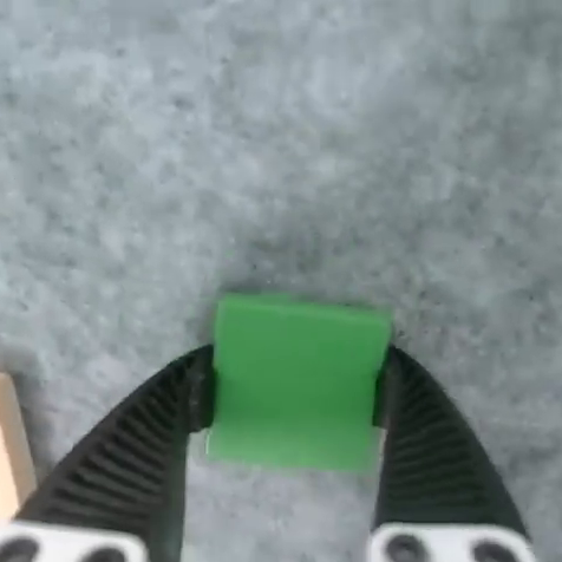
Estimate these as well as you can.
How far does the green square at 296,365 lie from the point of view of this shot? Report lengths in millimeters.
105 mm
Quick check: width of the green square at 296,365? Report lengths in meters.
0.032 m
